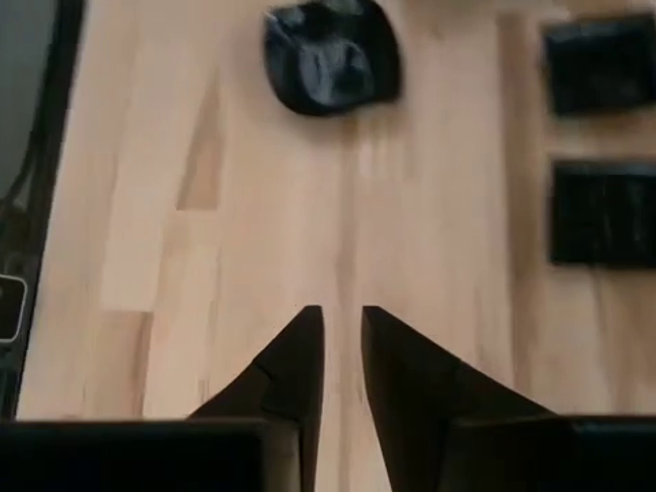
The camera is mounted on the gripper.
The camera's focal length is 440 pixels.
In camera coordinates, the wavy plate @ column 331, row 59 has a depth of 28.6cm.
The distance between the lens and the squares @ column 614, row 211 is 25.2cm.
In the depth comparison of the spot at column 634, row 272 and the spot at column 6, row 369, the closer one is the spot at column 634, row 272.
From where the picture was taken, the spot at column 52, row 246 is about 31.6cm away.
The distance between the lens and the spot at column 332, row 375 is 26.3cm.
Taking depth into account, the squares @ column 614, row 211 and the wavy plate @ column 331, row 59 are 18.8cm apart.
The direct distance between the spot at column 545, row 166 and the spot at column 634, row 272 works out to 7.6cm.
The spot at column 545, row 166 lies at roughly 27.3cm from the camera.
